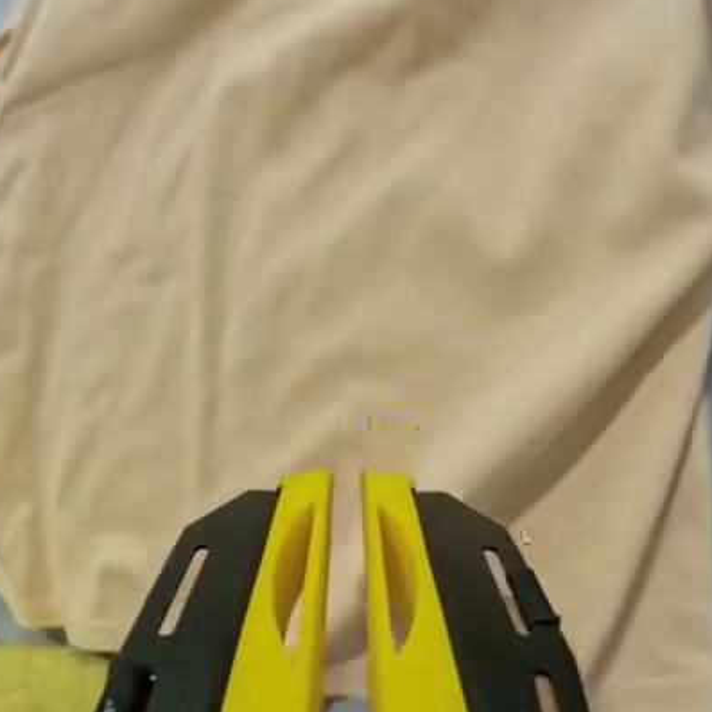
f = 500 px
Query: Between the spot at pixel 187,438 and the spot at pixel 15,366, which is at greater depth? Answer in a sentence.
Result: Between the spot at pixel 187,438 and the spot at pixel 15,366, the more distant from the lens is the spot at pixel 15,366.
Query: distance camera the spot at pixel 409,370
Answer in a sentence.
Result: The z-distance from the camera to the spot at pixel 409,370 is 25.9 cm.
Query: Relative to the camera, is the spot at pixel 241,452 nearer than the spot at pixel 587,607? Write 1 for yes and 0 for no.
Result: 0
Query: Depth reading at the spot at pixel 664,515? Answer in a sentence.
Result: From the lens, the spot at pixel 664,515 is about 20.2 cm away.
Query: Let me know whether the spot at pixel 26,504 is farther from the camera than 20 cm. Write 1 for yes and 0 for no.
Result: 1
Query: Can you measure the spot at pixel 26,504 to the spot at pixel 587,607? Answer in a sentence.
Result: The actual distance between the spot at pixel 26,504 and the spot at pixel 587,607 is close to 45.8 cm.
